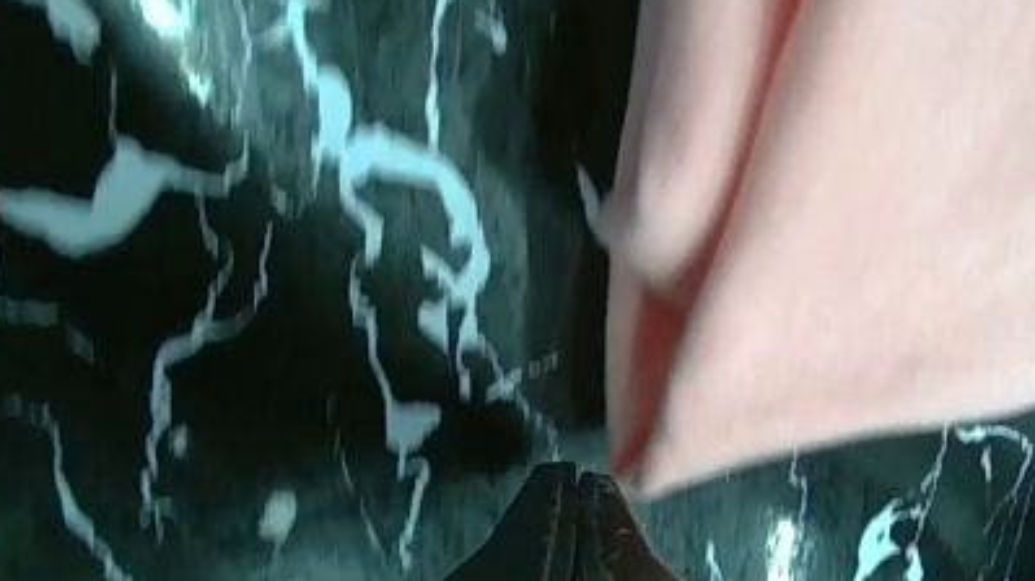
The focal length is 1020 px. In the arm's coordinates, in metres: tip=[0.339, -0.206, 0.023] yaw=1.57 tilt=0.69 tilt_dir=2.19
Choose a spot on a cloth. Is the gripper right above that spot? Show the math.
Cloth: pixel (1023, 92)
Going straight down, the gripper lands at: (545, 468)
Gap right in the picture: about 0.069 m
Gap up in the picture: about 0.054 m
Picture right, in the arm's axes = (cos(yaw), sin(yaw)) = (cos(1.57), sin(1.57)) = (0.001, 1.000)
Picture up, in the arm's axes = (-sin(yaw), cos(yaw)) = (-1.000, 0.001)
Move = gap right * picture right + gap up * picture up = 0.069 * (0.001, 1.000) + 0.054 * (-1.000, 0.001) = (-0.054, 0.069) m
Goal = tip + move = (0.339, -0.206) + (-0.054, 0.069) = (0.285, -0.137) m
Distance to move = sqrt((-0.054)^2 + 0.069^2) = 0.088 m
Lined up (within 0.02 m)? 0.088 >= 0.02, so no
